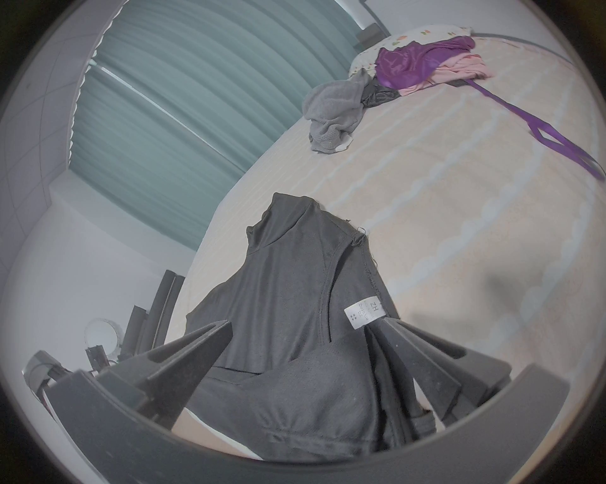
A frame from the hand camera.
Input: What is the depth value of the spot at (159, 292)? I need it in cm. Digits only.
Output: 162.2
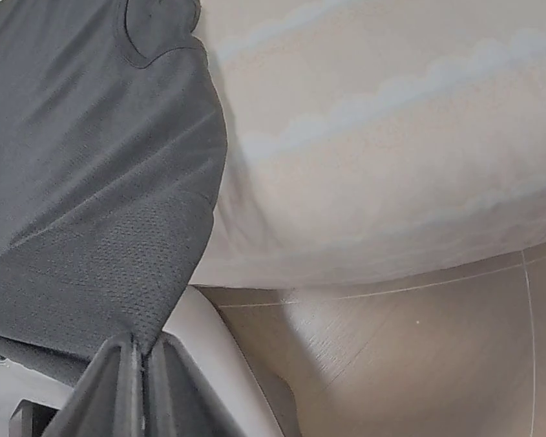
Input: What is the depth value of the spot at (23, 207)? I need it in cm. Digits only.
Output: 19.6
